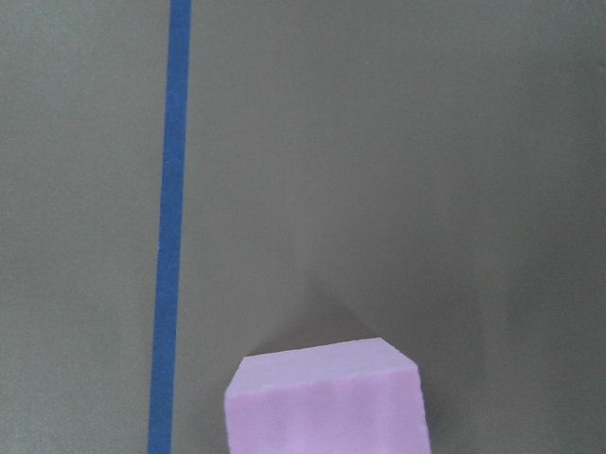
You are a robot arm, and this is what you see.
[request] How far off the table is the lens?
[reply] Around 20.4 cm.
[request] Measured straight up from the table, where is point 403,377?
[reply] Around 6.1 cm.
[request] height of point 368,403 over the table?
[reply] Around 6.2 cm.
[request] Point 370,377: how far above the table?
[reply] Around 6.1 cm.
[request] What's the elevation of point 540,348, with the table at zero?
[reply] Around 0.0 cm.
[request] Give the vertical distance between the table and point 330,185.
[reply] Around 0.0 cm.
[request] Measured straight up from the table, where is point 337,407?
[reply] Around 6.2 cm.
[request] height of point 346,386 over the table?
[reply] Around 6.1 cm.
